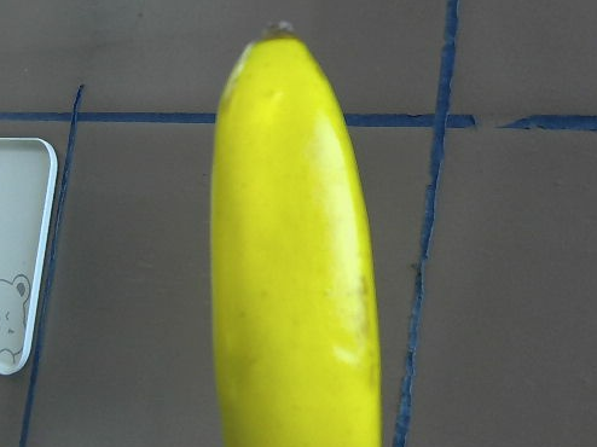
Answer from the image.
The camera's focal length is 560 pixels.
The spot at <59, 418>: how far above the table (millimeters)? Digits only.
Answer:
0
